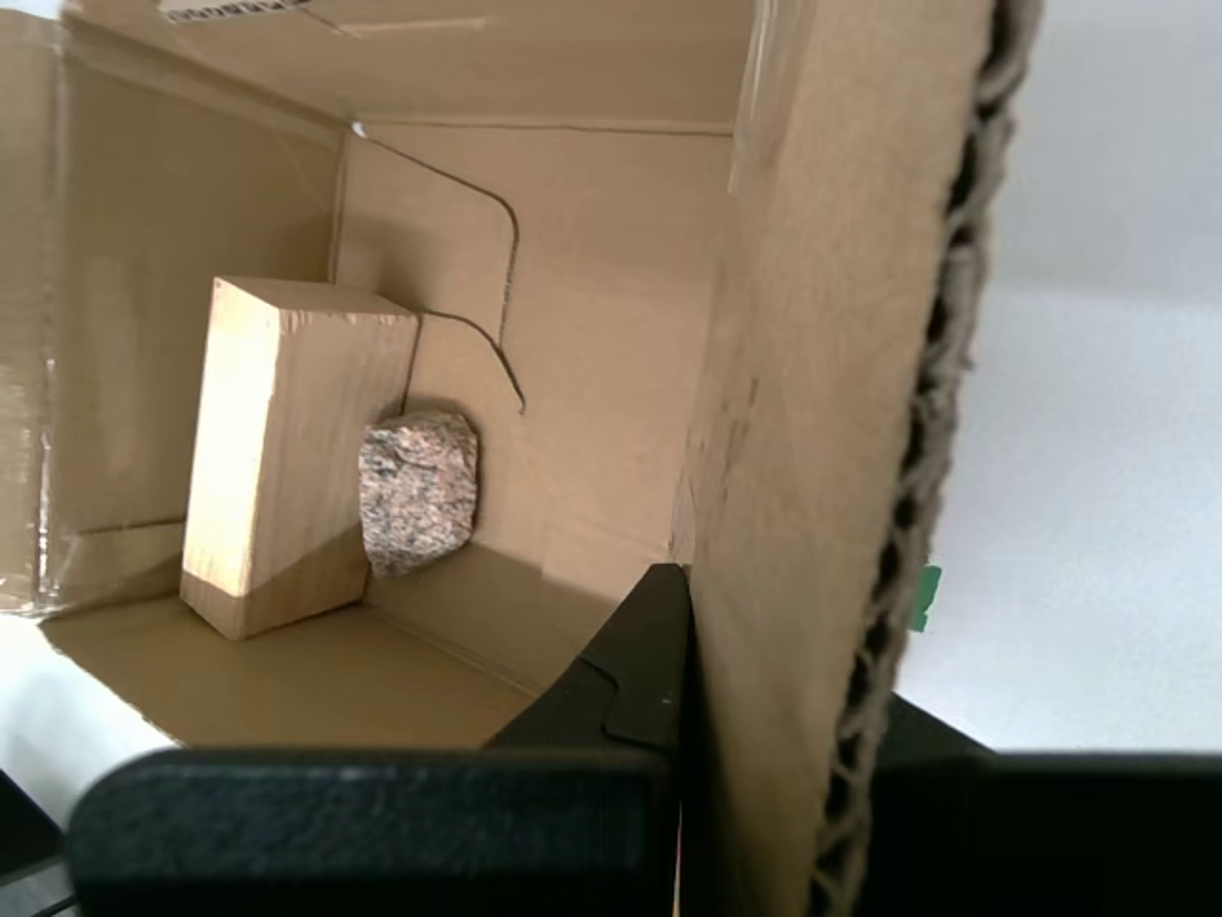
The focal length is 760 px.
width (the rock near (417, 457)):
40 mm.
